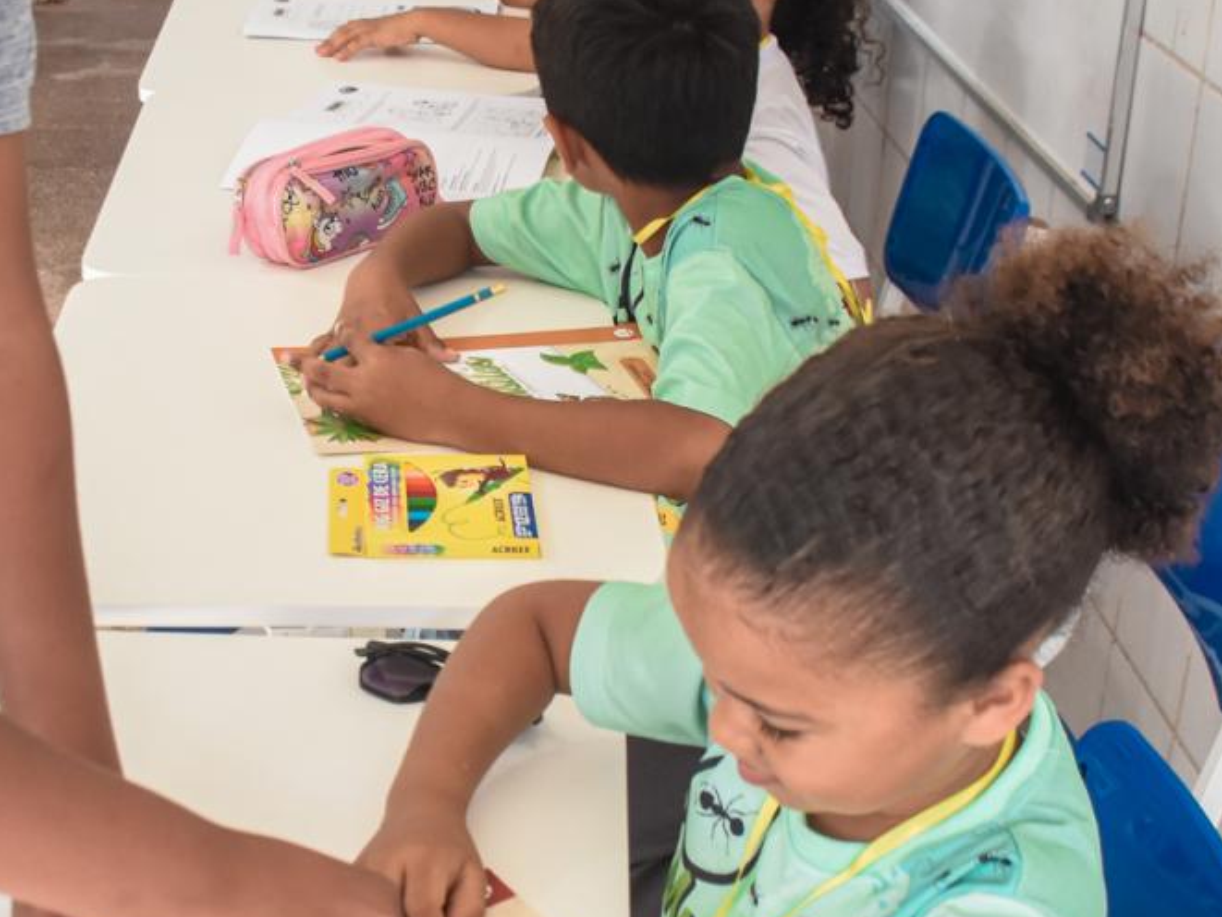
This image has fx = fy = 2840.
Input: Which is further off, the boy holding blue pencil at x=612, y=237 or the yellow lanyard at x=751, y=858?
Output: That's the boy holding blue pencil.
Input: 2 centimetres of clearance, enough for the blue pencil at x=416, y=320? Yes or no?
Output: Yes
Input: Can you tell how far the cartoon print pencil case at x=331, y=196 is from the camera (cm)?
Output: About 200.2 centimetres from the camera.
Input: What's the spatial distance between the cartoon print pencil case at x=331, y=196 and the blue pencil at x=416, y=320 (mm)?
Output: Close to 177 millimetres.
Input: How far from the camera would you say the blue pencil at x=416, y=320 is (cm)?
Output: Depth: 186.7 centimetres.
